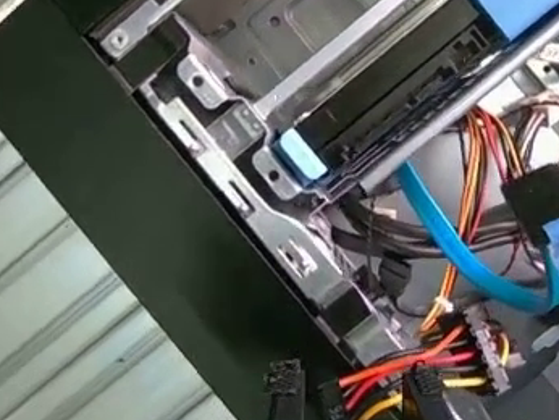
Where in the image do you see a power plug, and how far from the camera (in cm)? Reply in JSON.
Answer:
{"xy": [336, 398], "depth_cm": 16.9}

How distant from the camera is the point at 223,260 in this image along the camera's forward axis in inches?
7.16

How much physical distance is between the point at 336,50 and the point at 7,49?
0.311ft

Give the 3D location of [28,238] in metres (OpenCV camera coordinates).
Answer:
(-0.143, 0.016, 0.371)

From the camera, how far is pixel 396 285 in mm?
290

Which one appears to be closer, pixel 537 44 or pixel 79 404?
pixel 537 44

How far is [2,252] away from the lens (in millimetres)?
373

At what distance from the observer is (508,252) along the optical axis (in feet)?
1.13

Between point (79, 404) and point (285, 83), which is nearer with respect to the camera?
point (285, 83)

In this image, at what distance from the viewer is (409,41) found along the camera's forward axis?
0.19 m

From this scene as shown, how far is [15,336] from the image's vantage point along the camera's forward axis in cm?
37.8

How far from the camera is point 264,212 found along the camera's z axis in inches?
7.23

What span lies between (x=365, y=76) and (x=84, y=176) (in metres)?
0.09

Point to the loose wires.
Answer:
[437,361]

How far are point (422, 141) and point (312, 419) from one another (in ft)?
0.29

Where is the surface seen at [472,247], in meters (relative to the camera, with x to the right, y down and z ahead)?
(0.088, 0.017, 0.292)

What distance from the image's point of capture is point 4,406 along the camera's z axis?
0.38 metres

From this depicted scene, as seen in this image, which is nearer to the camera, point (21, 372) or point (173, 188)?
point (173, 188)

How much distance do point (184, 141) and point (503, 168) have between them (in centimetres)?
15.4
